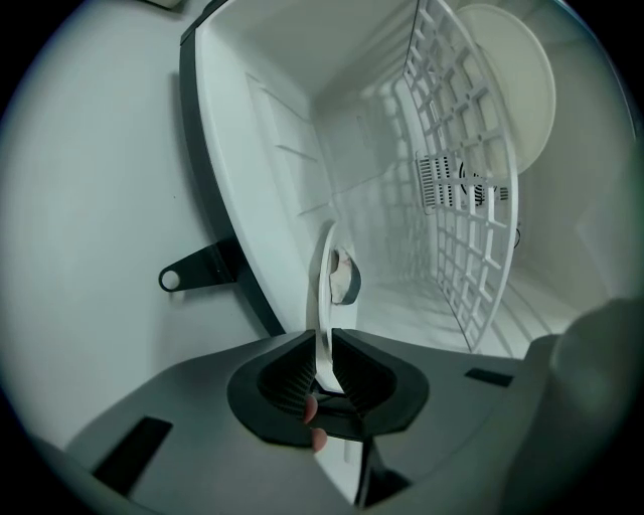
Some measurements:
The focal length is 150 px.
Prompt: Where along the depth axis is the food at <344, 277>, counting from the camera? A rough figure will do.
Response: 6 inches.

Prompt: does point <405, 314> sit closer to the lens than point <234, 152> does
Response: No.

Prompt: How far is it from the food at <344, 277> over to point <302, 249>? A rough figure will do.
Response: 2 inches.

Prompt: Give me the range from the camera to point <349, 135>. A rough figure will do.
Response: 8 inches.

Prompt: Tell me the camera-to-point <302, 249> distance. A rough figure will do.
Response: 5 inches.

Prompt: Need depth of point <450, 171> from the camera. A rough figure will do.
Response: 5 inches.

